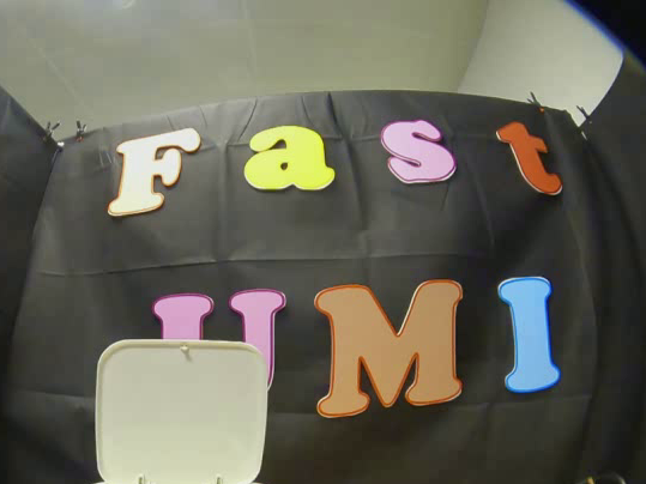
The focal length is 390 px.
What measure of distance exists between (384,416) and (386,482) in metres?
0.181

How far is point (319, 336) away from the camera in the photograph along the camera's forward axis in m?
0.811

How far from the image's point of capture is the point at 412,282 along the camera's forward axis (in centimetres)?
86.0

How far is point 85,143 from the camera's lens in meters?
1.088

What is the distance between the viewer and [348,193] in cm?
96.7

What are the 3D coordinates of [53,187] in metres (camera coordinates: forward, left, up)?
(0.991, 0.829, 0.246)

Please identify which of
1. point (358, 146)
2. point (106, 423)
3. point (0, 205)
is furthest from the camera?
point (358, 146)

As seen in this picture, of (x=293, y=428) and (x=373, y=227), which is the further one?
(x=373, y=227)

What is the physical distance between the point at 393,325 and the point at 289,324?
236 mm

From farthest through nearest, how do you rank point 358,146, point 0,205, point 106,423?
point 358,146, point 0,205, point 106,423

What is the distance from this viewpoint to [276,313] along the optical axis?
826 millimetres

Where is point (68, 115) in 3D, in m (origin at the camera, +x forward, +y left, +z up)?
(1.936, 1.476, 1.030)

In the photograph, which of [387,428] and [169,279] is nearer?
[387,428]

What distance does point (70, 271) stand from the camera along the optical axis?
86.3 cm

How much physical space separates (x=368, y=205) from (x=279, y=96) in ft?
1.769

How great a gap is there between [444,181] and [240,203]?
1.788 feet

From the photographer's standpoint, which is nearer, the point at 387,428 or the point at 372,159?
the point at 387,428

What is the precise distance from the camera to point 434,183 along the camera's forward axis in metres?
0.974

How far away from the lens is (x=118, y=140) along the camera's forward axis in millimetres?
1093

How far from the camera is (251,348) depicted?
15.96 inches

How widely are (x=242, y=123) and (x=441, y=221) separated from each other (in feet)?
2.122

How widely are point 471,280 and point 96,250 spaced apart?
96.8 centimetres

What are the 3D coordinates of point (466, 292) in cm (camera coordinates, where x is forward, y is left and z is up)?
(85.6, -35.0, -11.0)
